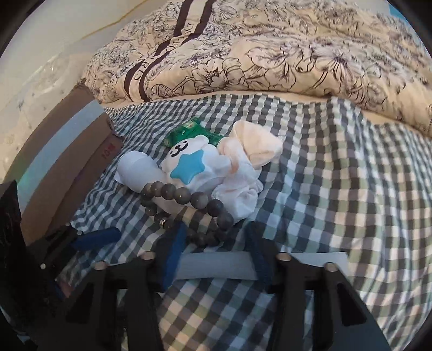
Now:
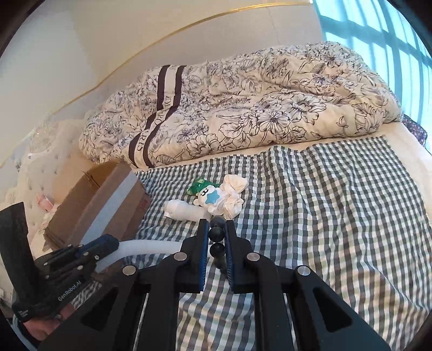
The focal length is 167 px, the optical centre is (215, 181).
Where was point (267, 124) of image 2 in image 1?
[329, 62]
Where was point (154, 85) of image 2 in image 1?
[175, 11]
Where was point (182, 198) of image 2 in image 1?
[157, 151]
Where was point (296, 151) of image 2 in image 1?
[369, 122]
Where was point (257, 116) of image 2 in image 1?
[312, 48]
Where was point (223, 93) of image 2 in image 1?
[263, 25]
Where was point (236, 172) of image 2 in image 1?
[262, 122]
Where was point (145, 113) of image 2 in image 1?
[159, 41]
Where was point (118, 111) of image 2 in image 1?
[129, 39]
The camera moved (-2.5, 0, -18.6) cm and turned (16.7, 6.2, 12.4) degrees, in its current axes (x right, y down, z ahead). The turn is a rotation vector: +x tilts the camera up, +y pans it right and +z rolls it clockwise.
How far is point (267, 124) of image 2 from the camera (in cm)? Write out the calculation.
Same point in image 1: (329, 62)
Lens distortion: too large to triangulate
Depth by eye ≈ 39.3 cm
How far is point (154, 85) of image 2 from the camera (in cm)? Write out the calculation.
Same point in image 1: (175, 11)
Lens distortion: too large to triangulate
Depth by eye ≈ 72.2 cm
